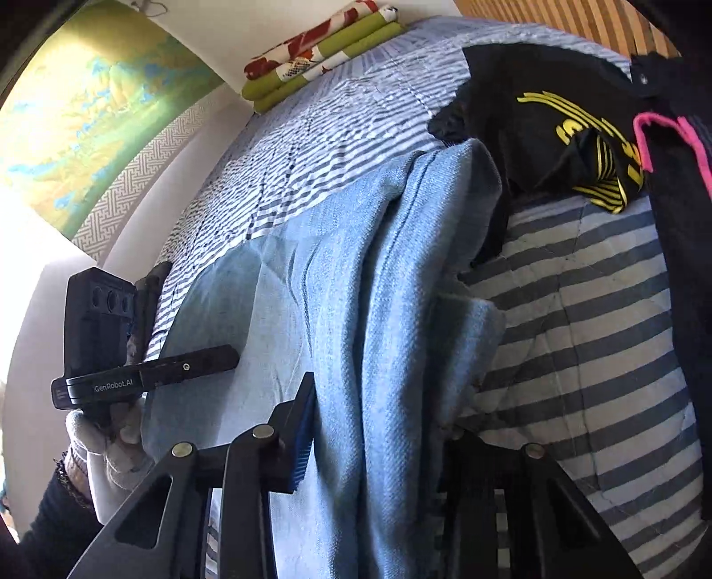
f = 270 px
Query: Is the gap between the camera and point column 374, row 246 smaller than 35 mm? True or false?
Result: False
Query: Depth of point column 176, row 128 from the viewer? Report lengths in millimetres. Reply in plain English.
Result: Point column 176, row 128 appears at a camera distance of 858 mm.
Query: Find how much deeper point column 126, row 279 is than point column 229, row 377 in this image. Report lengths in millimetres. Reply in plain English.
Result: Point column 126, row 279 is farther from the camera than point column 229, row 377 by 452 mm.
